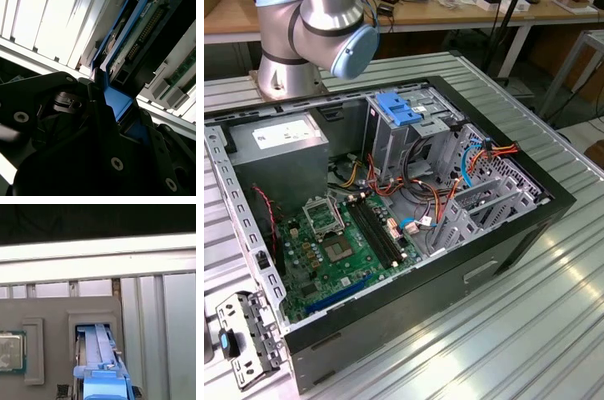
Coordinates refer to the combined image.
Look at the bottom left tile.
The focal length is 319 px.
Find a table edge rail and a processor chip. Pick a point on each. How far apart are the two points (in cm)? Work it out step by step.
Table edge rail: at (83, 259), depth ≈ 30.0 cm
Processor chip: at (4, 351), depth ≈ 27.9 cm
Gap in the image plane ≈ 10.7 cm
Depth gap = 30.0 − 27.9 = 2.1 cm
Total distance = √(gap in the image plane² + depth gap²) = √(10.7² + 2.1²) = 10.9 cm
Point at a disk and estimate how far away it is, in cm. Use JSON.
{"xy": [96, 348], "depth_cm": 19.1}
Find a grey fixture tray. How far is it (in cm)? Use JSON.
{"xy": [44, 312], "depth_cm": 29.2}
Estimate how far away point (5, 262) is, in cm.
29.8
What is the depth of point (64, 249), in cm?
29.8
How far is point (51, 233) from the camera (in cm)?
112.0
